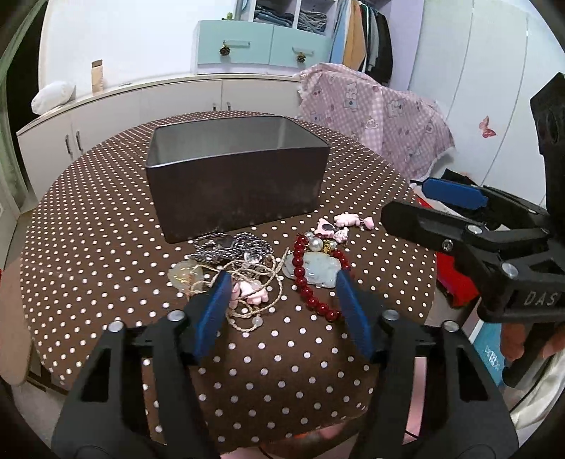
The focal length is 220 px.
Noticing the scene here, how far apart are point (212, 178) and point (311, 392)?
143mm

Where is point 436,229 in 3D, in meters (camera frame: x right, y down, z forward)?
(0.064, 0.005, 0.075)

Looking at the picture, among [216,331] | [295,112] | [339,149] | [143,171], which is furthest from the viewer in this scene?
[295,112]

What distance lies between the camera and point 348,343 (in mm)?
114

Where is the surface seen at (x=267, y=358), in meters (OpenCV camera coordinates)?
(-0.009, 0.078, 0.103)

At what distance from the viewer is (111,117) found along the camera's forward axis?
2.119 feet

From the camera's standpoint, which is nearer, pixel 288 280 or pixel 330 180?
pixel 288 280

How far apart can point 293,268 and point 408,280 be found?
3.92 inches

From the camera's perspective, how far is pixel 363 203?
0.234 m

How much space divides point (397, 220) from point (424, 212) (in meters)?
0.015

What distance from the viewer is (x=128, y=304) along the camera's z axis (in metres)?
0.107

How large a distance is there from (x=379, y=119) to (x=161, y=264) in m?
0.845

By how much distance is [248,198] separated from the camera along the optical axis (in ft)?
0.532

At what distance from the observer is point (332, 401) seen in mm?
84

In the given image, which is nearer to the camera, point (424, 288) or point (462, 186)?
point (462, 186)

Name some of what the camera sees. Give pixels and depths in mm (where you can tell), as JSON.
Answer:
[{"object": "red bead bracelet", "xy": [304, 279]}, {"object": "pale jade pendant", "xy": [323, 272], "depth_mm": 147}, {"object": "polka-dot table", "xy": [106, 219], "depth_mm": 159}, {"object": "beige cord necklace", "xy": [254, 300]}, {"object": "silver chain", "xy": [230, 250]}, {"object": "dark metal box", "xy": [237, 177], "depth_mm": 146}]

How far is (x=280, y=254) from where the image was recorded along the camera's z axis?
0.163 m

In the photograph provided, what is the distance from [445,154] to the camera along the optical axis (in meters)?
1.037
